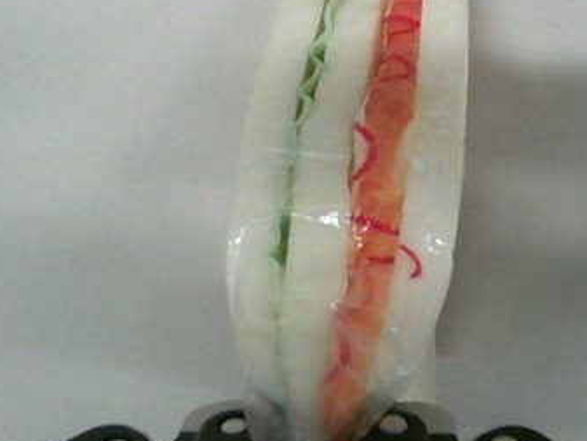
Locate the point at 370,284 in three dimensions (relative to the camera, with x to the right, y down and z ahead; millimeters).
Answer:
(15, 12, 127)

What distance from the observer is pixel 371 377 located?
12.3 cm

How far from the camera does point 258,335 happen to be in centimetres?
12.9

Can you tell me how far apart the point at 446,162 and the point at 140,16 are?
0.118 m

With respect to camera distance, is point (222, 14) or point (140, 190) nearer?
point (222, 14)

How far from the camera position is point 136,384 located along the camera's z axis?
262 mm

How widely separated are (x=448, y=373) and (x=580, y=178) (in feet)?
0.269

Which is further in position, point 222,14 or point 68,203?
point 68,203

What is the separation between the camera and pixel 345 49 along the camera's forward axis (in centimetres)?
15.7

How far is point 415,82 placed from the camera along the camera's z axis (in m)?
0.149

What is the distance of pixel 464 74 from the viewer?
148 mm

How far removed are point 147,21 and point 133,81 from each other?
0.064 ft

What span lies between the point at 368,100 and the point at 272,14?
6.8 centimetres

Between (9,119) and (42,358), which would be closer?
(9,119)

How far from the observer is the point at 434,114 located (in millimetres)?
143

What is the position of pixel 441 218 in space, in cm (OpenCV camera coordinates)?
(3.0, 0.0, 13.2)

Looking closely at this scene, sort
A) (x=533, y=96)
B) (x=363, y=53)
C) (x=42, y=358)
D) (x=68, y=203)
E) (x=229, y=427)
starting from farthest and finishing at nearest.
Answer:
(x=42, y=358) > (x=68, y=203) > (x=533, y=96) > (x=363, y=53) > (x=229, y=427)

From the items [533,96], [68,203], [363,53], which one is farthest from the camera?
[68,203]

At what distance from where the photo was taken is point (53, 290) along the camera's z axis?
25.3 centimetres

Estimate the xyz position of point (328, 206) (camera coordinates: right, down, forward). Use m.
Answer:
(0.007, -0.003, 0.135)

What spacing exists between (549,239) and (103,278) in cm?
15.2

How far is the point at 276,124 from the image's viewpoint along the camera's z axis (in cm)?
14.9

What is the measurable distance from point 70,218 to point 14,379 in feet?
0.235
